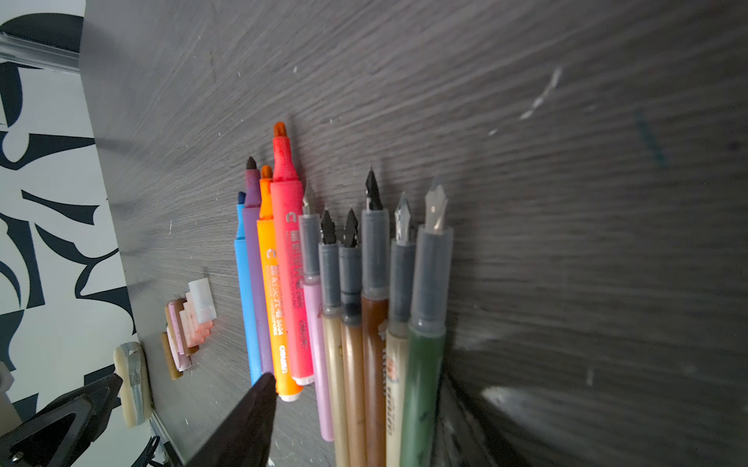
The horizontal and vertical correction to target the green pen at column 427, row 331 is 0.023 m right and 0.023 m up.
